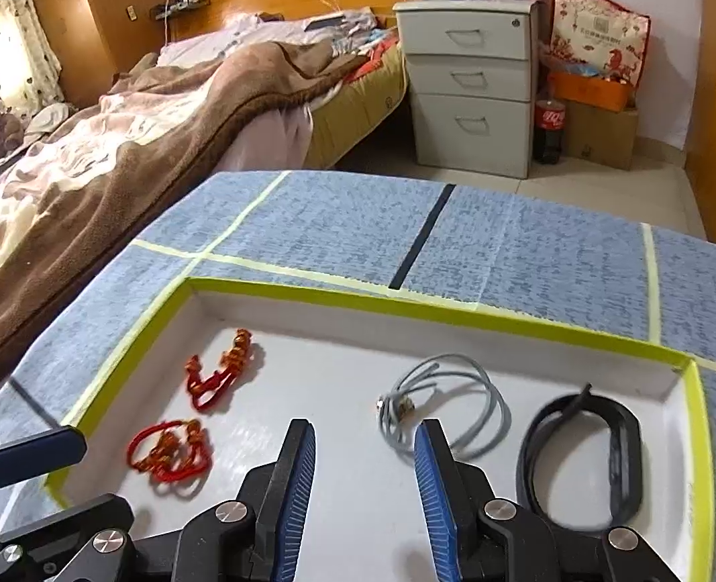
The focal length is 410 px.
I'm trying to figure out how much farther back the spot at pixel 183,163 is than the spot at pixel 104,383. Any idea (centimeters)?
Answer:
44.5 cm
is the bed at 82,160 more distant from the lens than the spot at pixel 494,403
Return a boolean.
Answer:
true
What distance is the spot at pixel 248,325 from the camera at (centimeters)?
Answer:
23.9 cm
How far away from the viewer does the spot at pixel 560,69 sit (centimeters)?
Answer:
112.9 cm
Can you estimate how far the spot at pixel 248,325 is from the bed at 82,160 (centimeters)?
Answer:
99.3 cm
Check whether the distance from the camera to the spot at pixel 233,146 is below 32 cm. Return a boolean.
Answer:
false
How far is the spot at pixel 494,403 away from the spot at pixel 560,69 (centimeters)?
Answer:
139.4 cm
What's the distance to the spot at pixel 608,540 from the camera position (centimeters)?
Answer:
5.9 cm
